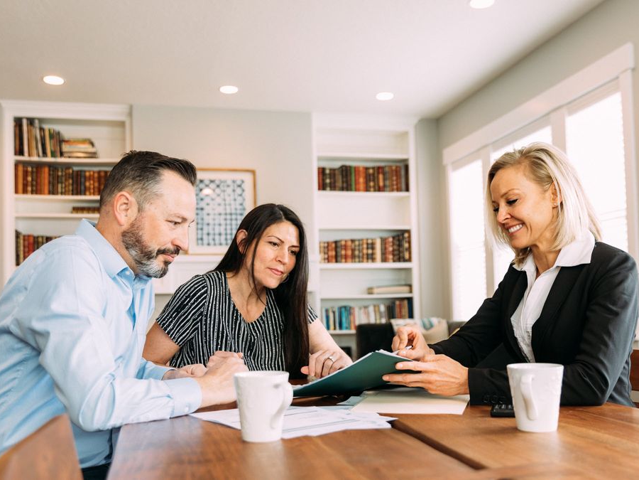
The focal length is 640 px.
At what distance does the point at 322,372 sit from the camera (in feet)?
5.68

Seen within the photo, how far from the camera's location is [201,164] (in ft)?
18.0

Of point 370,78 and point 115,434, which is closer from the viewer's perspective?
point 115,434

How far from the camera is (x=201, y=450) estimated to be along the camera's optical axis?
933 mm

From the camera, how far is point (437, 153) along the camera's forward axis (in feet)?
19.8

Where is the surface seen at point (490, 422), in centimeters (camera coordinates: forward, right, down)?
(107, 29, 31)

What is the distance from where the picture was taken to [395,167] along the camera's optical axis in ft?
19.7

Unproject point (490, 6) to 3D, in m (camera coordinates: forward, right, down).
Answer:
(3.58, 0.96, -1.31)

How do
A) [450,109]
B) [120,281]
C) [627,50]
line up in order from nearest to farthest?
1. [120,281]
2. [627,50]
3. [450,109]

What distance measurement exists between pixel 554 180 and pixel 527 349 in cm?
45

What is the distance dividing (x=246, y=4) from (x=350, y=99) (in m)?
1.90

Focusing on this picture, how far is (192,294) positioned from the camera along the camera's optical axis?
2.16 meters

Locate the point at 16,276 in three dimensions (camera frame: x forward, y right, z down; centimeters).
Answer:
(129, -61, 7)

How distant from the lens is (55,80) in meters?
4.70

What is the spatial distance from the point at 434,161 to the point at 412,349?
4.63 metres

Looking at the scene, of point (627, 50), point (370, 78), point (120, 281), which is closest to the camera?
point (120, 281)

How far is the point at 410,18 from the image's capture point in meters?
3.71

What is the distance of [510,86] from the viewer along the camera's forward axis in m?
4.66

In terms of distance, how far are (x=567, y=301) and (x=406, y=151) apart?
464cm

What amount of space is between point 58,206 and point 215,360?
4.44 metres

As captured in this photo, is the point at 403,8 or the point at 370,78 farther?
the point at 370,78

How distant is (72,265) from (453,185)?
4.82 meters

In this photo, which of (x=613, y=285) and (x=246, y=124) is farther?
(x=246, y=124)
